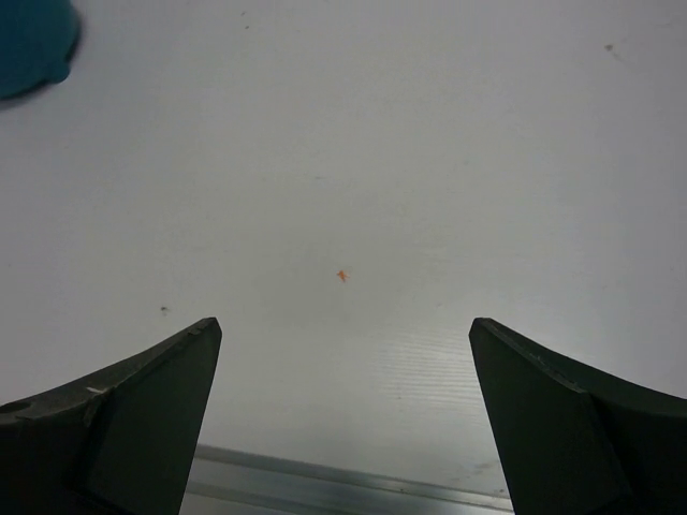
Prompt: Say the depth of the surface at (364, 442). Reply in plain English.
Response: Roughly 0.347 m from the viewpoint.

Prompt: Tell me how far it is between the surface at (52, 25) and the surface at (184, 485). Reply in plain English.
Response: About 0.619 m.

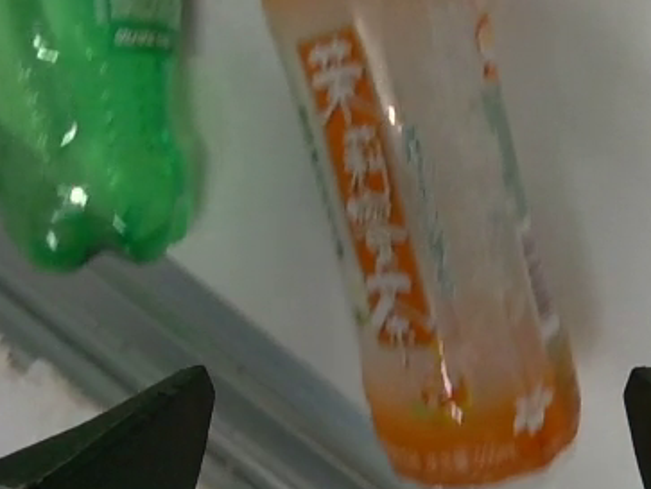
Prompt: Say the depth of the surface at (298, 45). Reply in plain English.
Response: Roughly 0.175 m from the viewpoint.

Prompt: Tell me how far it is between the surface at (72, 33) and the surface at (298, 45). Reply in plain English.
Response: About 0.076 m.

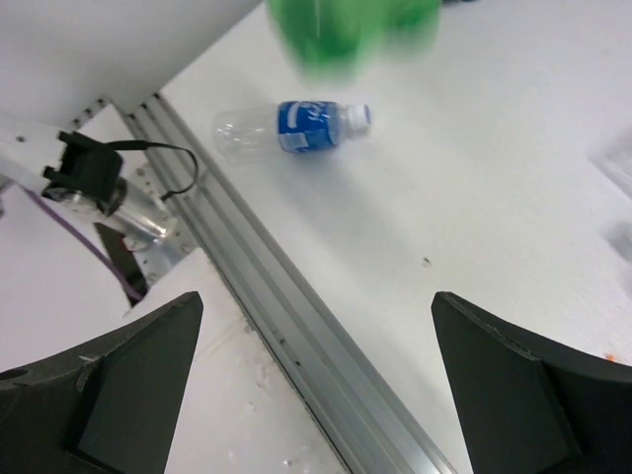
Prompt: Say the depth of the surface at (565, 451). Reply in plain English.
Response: Roughly 0.068 m from the viewpoint.

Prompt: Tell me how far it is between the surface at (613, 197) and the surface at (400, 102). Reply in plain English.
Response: About 0.263 m.

